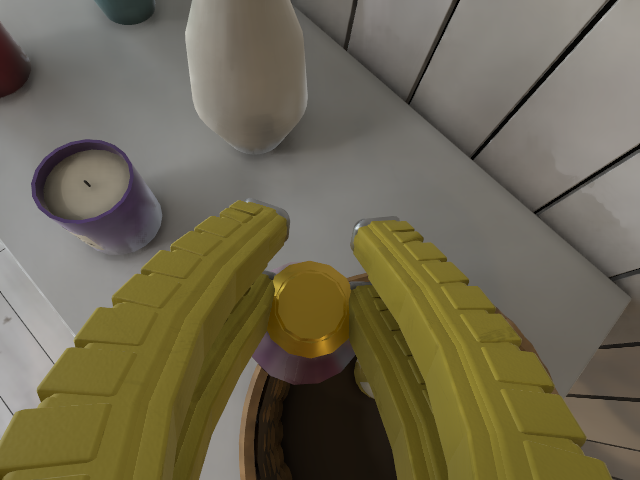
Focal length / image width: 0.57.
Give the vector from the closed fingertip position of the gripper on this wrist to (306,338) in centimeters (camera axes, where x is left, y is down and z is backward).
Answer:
(0.3, 2.6, 0.9)

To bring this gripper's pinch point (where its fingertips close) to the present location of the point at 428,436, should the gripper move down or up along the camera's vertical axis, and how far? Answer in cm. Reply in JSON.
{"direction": "down", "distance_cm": 4.2}

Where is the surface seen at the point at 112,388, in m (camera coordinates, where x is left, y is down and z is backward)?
(0.036, 0.026, -0.065)

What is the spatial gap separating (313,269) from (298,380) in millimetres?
59

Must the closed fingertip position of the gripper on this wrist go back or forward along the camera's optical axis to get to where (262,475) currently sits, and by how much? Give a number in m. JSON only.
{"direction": "forward", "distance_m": 0.127}

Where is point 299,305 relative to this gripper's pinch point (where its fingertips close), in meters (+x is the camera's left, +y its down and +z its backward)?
(0.006, 0.015, 0.006)

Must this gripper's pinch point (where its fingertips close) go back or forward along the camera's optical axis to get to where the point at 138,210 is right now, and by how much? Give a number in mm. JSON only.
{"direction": "forward", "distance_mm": 193}

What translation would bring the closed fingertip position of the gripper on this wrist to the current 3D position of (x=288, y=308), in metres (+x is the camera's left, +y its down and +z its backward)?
(0.010, 0.016, 0.006)

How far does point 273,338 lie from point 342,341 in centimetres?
2.6

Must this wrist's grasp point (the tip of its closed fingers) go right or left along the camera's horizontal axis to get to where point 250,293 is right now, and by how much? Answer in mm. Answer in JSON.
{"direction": "left", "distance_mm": 24}

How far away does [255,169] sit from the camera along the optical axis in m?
0.433

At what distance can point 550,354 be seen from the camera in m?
0.395

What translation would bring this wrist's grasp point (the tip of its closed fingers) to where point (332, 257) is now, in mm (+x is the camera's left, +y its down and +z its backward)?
(-15, 9, -260)

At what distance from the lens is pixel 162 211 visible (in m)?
0.404

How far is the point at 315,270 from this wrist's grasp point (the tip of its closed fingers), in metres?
0.002

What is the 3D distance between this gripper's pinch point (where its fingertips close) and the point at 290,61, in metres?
0.237

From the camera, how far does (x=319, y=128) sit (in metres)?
0.462

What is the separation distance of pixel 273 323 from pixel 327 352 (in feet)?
0.076

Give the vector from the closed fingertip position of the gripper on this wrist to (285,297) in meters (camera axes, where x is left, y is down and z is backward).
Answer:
(0.011, 0.012, 0.005)

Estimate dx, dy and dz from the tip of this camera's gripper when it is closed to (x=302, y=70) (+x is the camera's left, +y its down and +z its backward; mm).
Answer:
(14, -167, -201)
